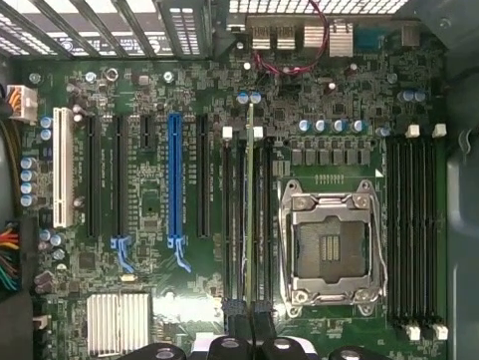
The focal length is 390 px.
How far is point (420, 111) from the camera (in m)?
0.301
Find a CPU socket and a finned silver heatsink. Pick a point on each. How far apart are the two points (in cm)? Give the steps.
CPU socket: at (331, 247), depth ≈ 29.5 cm
Finned silver heatsink: at (119, 321), depth ≈ 28.4 cm
Difference across the image ≈ 16.5 cm
Depth difference = 29.5 - 28.4 = 1.1 cm
Total distance = sqrt(difference across the image^2 + depth difference^2) = sqrt(16.5^2 + 1.1^2) = 16.5 cm
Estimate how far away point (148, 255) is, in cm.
29.4
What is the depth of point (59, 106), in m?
0.294
